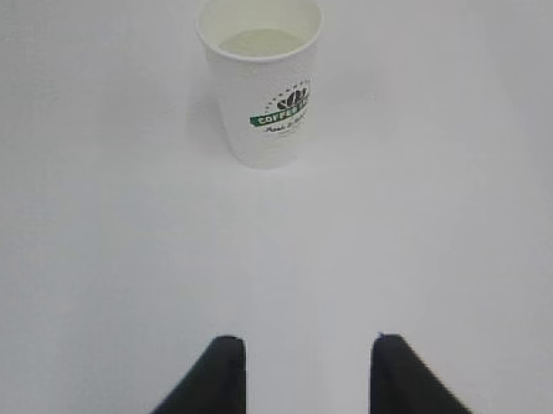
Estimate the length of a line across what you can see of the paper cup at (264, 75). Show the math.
Physical size: about 6.8 cm
Edge pixels: (213, 75), (312, 75)
Size in the image = 312 - 213 = 99 px
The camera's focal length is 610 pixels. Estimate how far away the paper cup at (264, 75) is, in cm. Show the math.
Distance from the camera = focal length * physical size / size in the image = 610 * 6.8 / 99 = 41.9 cm
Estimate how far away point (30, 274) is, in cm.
41.8
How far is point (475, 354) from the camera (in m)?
0.380
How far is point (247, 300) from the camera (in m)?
0.405
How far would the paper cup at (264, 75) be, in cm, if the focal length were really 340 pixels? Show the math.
Distance from the camera = focal length * physical size / size in the image = 340 * 6.8 / 99 = 23.4 cm
